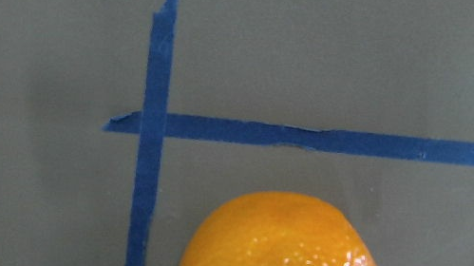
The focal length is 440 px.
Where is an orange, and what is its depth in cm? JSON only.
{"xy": [270, 245], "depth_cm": 13.9}
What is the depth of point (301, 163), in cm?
18.4
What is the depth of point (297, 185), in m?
0.18
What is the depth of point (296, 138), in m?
0.18
